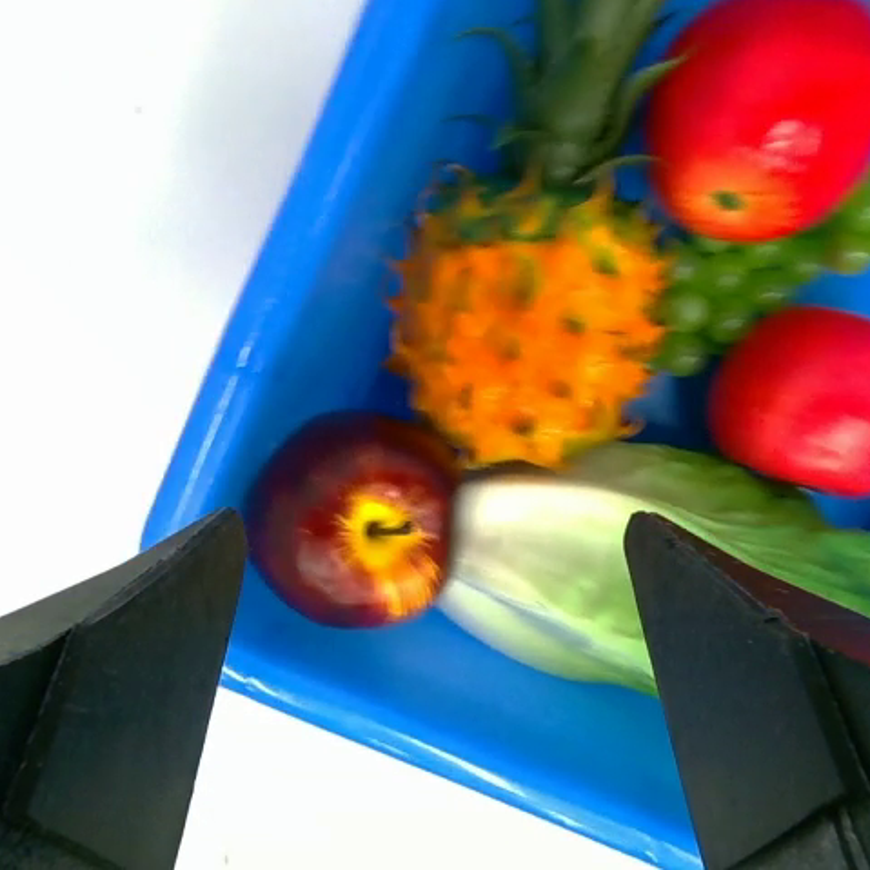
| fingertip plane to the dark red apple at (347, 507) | 4.3 cm |
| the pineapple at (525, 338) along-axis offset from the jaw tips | 8.8 cm |
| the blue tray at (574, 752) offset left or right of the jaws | right by 4.8 cm |
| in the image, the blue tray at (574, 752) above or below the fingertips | below |
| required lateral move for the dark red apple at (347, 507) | left |
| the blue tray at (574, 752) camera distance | 25.9 cm |
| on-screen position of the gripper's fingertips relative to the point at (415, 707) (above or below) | above |
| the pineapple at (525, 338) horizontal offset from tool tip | right by 2.5 cm |
